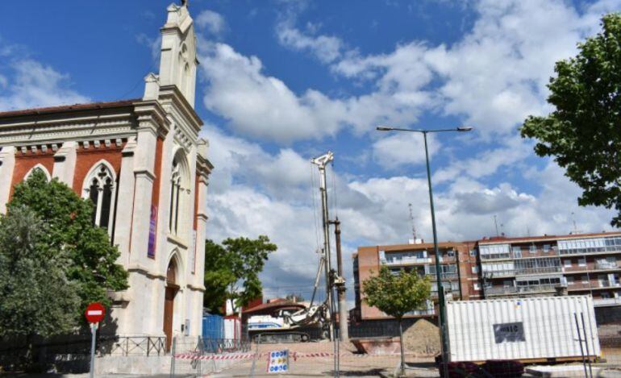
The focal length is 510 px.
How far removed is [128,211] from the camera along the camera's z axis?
79.1 ft

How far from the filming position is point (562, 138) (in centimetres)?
1453

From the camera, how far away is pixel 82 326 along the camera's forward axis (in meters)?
21.8

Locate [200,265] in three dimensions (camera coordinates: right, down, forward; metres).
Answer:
(-7.02, 4.88, 32.31)

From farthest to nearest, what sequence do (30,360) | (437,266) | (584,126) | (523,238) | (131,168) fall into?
(523,238) > (131,168) > (30,360) > (437,266) > (584,126)

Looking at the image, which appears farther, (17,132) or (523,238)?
(523,238)

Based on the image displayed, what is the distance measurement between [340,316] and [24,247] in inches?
1416

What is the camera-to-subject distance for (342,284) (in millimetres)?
52031

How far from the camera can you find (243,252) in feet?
172

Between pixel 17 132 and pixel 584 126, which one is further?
pixel 17 132

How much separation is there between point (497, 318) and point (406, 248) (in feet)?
161

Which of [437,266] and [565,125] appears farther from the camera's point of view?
[437,266]

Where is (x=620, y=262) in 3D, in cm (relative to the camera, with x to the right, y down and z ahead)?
(4091, 968, 6688)

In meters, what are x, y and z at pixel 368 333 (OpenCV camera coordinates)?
(6.61, 16.32, 57.31)

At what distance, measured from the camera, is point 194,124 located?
31938mm

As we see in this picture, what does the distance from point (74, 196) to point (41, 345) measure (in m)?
6.70

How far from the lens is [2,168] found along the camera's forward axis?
27000 mm

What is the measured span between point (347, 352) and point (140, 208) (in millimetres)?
20573

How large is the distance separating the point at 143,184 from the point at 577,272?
203 ft

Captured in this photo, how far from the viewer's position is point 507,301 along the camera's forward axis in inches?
939

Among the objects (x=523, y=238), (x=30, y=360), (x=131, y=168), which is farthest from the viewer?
(x=523, y=238)

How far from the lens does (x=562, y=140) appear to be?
14.4m

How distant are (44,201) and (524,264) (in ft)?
208
